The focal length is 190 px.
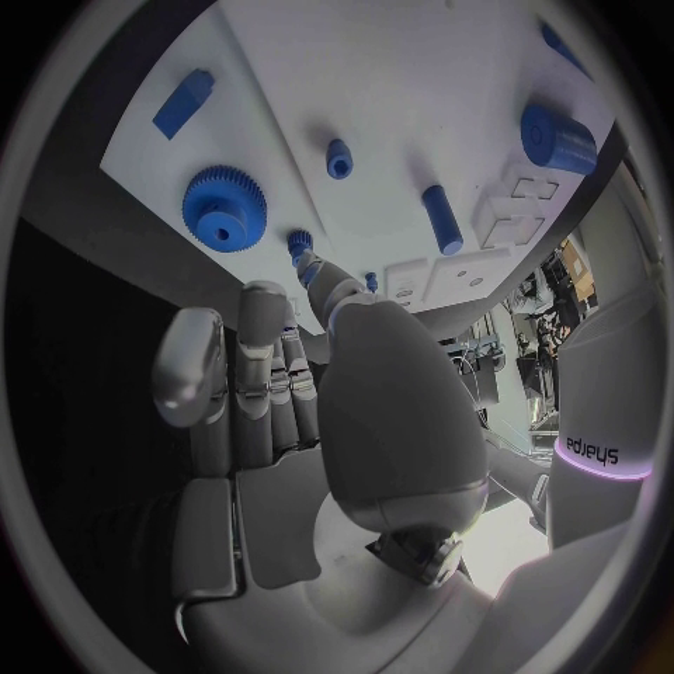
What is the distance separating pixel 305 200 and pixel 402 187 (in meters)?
0.068

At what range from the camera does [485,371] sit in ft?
4.308

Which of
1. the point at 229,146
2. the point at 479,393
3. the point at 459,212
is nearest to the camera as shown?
the point at 229,146

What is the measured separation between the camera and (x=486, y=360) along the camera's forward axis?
1.337 metres

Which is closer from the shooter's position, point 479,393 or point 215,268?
point 215,268

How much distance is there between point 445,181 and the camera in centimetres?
9.8

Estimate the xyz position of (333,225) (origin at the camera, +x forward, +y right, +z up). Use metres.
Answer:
(0.136, 0.001, 0.068)

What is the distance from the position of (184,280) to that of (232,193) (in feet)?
0.466

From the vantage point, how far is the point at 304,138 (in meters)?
0.074

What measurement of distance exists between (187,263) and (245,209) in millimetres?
106

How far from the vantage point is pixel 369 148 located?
81 mm

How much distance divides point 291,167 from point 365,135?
0.158 ft

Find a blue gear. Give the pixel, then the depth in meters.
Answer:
(223, 209), 0.095 meters

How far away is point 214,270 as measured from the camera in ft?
0.584

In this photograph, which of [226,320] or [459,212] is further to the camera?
[226,320]

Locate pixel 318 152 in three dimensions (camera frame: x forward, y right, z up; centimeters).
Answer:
(8.2, -0.8, 7.8)

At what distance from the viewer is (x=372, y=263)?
0.203m

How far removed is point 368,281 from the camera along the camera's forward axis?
0.220 metres
